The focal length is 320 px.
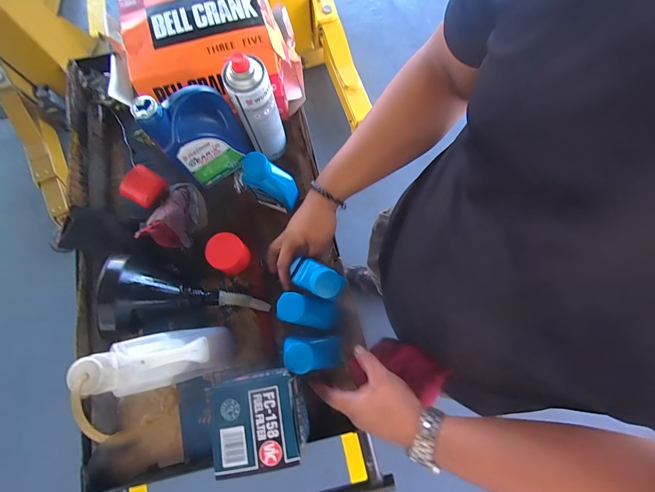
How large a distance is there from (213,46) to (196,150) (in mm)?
167

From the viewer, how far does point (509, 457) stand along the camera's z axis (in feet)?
1.042

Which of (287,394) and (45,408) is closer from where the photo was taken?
(287,394)

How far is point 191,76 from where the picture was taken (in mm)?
517

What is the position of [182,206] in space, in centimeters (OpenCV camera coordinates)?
(-26.6, -7.2, 58.8)

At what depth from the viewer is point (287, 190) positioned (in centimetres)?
53.4

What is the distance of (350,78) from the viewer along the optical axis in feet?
4.773

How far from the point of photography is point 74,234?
54.8 cm

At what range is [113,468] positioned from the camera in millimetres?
490

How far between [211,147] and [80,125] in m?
0.320

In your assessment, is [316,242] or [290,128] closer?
[316,242]

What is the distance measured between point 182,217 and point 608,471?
2.100 ft

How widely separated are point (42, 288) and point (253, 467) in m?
2.195

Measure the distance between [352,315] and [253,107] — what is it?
0.361 metres

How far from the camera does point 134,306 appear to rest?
48.4 centimetres

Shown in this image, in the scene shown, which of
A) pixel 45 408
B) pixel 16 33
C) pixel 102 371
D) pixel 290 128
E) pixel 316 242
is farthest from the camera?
pixel 45 408

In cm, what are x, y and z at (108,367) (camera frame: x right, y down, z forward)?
(-24.4, 13.4, 35.5)

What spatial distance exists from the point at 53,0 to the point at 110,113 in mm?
1950

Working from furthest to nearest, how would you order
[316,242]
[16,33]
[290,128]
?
1. [16,33]
2. [290,128]
3. [316,242]

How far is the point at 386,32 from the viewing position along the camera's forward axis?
1541mm

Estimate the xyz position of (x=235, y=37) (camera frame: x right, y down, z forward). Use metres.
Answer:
(-0.149, -0.338, 0.520)

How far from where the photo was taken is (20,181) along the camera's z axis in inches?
69.61

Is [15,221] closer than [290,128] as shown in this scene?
No
